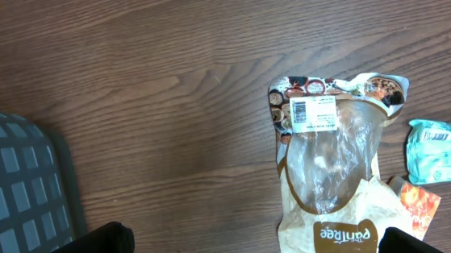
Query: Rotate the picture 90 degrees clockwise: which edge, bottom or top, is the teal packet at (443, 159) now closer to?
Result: bottom
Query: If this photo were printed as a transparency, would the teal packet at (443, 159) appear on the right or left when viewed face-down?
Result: left
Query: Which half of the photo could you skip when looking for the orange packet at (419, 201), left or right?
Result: left
